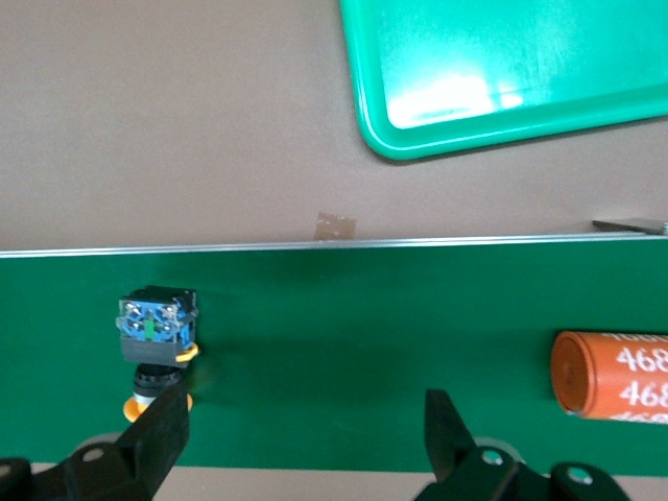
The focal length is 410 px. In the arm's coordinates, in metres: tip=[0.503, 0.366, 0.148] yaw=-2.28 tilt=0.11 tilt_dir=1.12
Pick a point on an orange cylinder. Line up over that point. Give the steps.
Orange cylinder: pixel (609, 376)
Going straight down, the gripper lands at: (332, 329)
Gap right in the picture ≈ 0.145 m
Gap up in the picture ≈ -0.011 m
Picture right, in the arm's axes = (cos(yaw), sin(yaw)) = (cos(-2.28), sin(-2.28)) = (-0.651, -0.759)
Picture up, in the arm's axes = (-sin(yaw), cos(yaw)) = (0.759, -0.651)
Move = gap right · picture right + gap up · picture up = 0.145 · (-0.651, -0.759) + (-0.011) · (0.759, -0.651) = (-0.103, -0.103) m
New position = tip + move = (0.503, 0.366) + (-0.103, -0.103) = (0.400, 0.263) m
Distance to move = √((-0.103)² + (-0.103)²) = 0.146 m
Lined up to begin with (within 0.02 m)? 0.146 ≥ 0.02, so no
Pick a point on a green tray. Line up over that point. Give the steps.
Green tray: pixel (453, 75)
Going straight down, the gripper lands at: (332, 329)
Gap right in the picture ≈ 0.080 m
Gap up in the picture ≈ 0.163 m
Picture right, in the arm's axes = (cos(yaw), sin(yaw)) = (cos(-2.28), sin(-2.28)) = (-0.651, -0.759)
Picture up, in the arm's axes = (-sin(yaw), cos(yaw)) = (0.759, -0.651)
Move = gap right · picture right + gap up · picture up = 0.080 · (-0.651, -0.759) + 0.163 · (0.759, -0.651) = (0.072, -0.167) m
New position = tip + move = (0.503, 0.366) + (0.072, -0.167) = (0.575, 0.199) m
Distance to move = √(0.072² + (-0.167)²) = 0.182 m
Lined up to begin with (within 0.02 m)? 0.182 ≥ 0.02, so no
